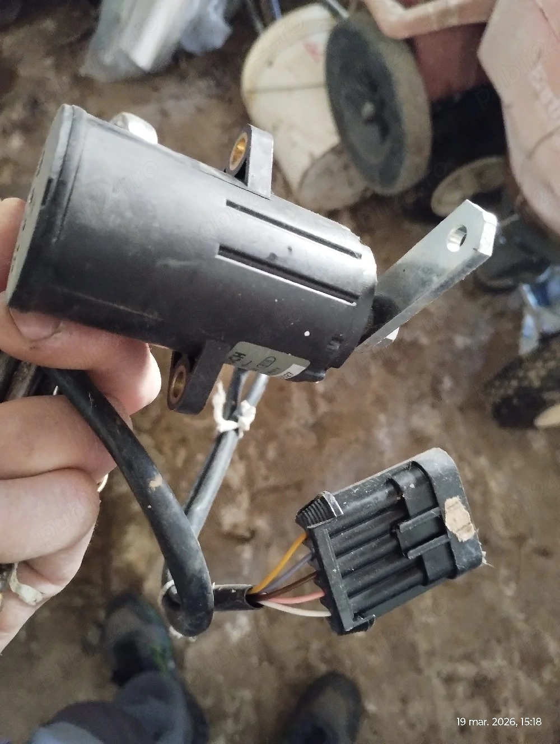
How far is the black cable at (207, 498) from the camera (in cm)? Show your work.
Opposite edges: (260, 373), (161, 595)
Real size: about 10.3 cm
Size in the image = sqrt((260 - 161)^2 + (595 - 373)^2) = 243 px
Focal length: about 600 px
Depth = focal length * real size / size in the image = 600 * 10.3 / 243 = 25.4 cm
